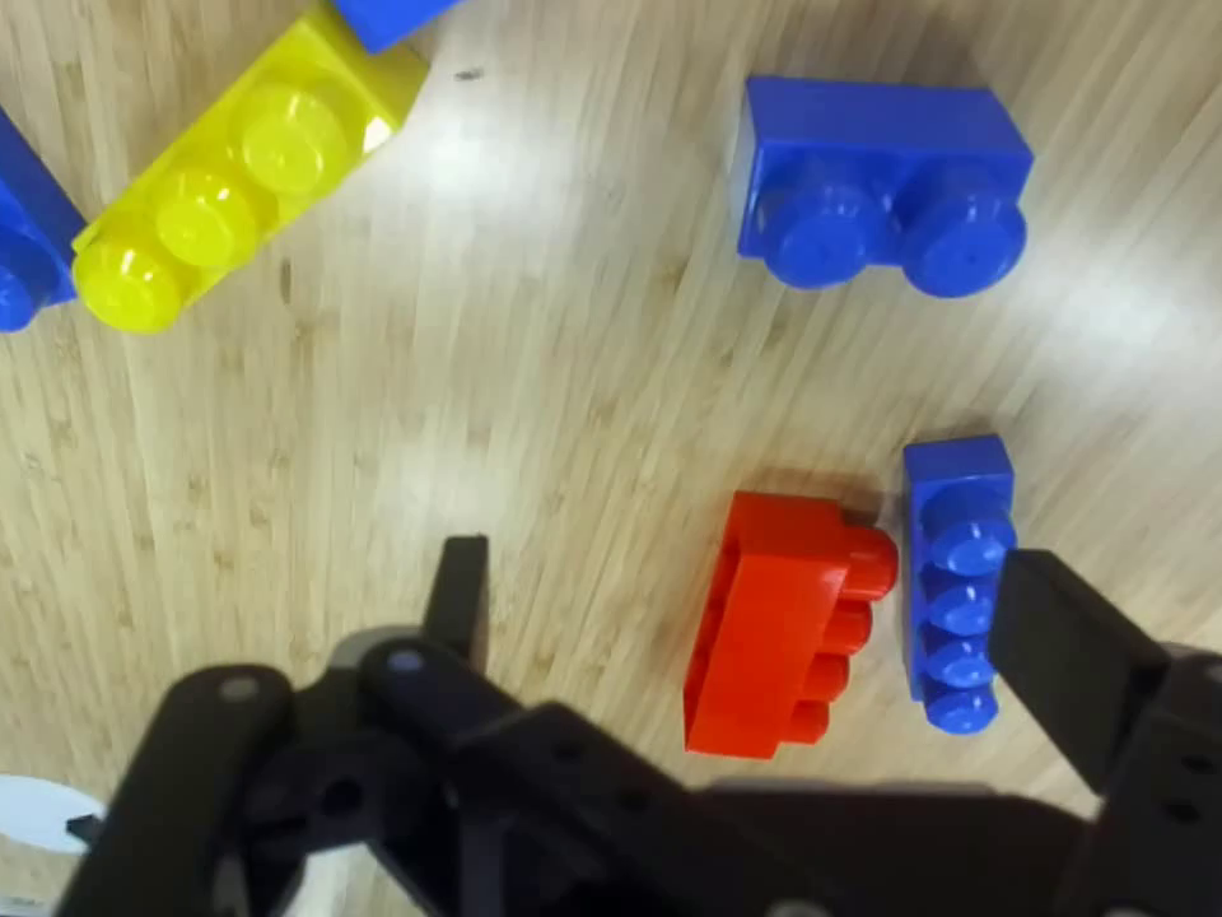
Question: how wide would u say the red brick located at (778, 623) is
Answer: 5.8 centimetres

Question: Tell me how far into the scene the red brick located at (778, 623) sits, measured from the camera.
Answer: 33.5 centimetres

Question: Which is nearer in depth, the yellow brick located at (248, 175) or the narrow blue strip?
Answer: the yellow brick

